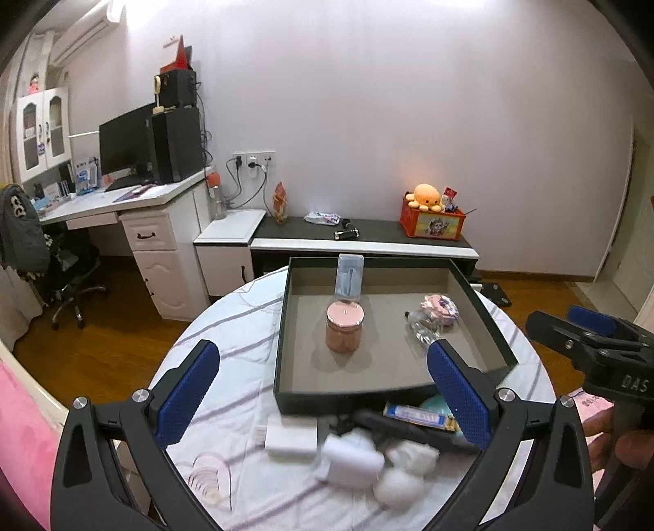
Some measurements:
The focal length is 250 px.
(1) will need to grip the copper jar, how wide is it
Give it in metres. Roughly is fine. Use a full sentence.
Solution: A gripper closing on the copper jar needs an opening of about 0.04 metres.
(2) Give me the depth of the dark-rimmed storage box at <316, 380>. Give it in metres. Roughly is fine. Use a full sentence.
Solution: The camera's distance to the dark-rimmed storage box at <316, 380> comes out to 0.28 metres.
(3) Camera-to-copper jar range (metres)? Roughly is fine. Use a full sentence.
Solution: Measured from the camera, the copper jar is 0.29 metres away.
(4) how long the copper jar in real life
Give it in metres. Roughly is fine. Use a full sentence.
Solution: Taking its longest dimension, the copper jar measures about 0.07 metres.
(5) What's the length of the vector from the dark-rimmed storage box at <316, 380> to the copper jar at <343, 316> (metres)? Roughly is fine. Use a full sentence.
Solution: Taking depth into account, the dark-rimmed storage box at <316, 380> and the copper jar at <343, 316> are 0.08 metres apart.
